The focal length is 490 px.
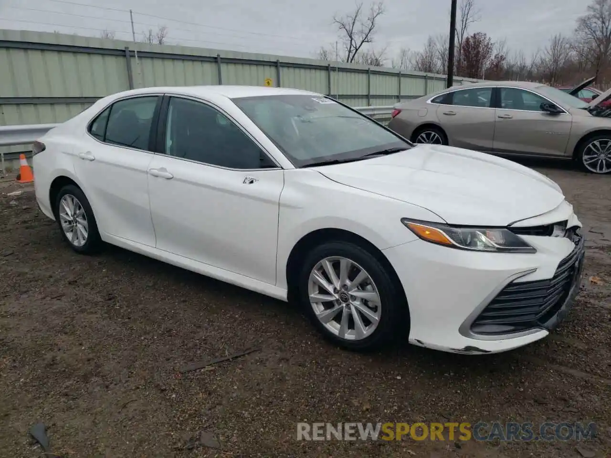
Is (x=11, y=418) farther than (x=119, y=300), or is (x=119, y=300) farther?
(x=119, y=300)

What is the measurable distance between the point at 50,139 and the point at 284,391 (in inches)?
145

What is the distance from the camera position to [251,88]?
13.4 feet

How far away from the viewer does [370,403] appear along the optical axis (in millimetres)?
2568

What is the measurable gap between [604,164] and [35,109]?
11.1 m

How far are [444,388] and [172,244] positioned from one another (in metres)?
2.26

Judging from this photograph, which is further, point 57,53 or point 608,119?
point 57,53

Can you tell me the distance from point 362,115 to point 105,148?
2283 mm

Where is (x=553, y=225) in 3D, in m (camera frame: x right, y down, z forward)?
(1.41, -0.02, 2.81)

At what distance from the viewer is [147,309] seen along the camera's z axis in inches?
145

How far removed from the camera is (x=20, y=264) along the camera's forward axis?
4.61m

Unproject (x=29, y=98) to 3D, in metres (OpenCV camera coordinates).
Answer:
(-5.75, -2.73, 10.26)

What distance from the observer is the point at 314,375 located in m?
2.82

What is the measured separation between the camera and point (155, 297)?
12.8 feet

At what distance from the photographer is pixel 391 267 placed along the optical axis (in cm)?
273

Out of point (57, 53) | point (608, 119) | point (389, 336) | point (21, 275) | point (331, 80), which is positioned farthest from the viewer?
point (331, 80)

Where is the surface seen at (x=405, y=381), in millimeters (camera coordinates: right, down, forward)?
(554, 852, 2746)

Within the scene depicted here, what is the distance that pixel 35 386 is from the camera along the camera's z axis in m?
2.76

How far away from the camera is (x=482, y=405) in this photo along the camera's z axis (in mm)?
2543

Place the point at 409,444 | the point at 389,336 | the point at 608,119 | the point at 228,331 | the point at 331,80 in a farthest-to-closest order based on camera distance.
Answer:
the point at 331,80
the point at 608,119
the point at 228,331
the point at 389,336
the point at 409,444

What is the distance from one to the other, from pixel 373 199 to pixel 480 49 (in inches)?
1633

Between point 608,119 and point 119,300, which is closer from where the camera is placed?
point 119,300

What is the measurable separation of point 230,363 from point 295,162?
1.32m
